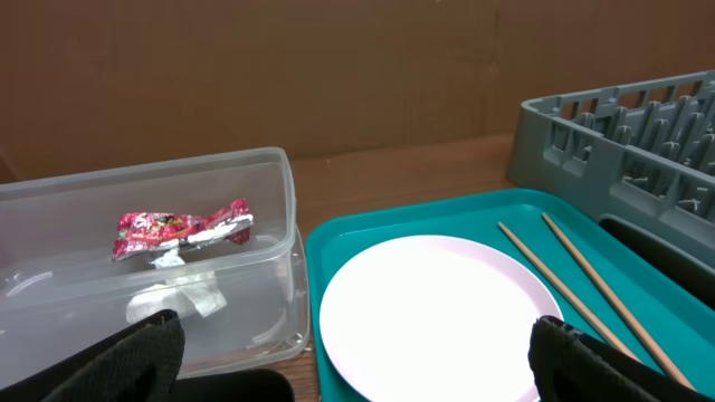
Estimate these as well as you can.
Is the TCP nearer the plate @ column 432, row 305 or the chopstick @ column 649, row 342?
The plate, it's closer.

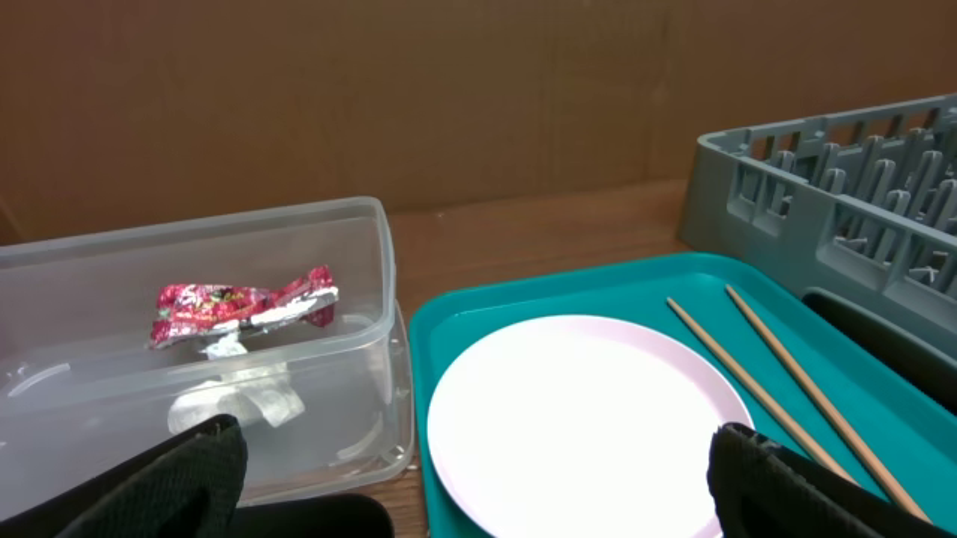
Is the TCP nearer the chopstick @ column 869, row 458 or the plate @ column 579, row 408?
The plate, it's closer.

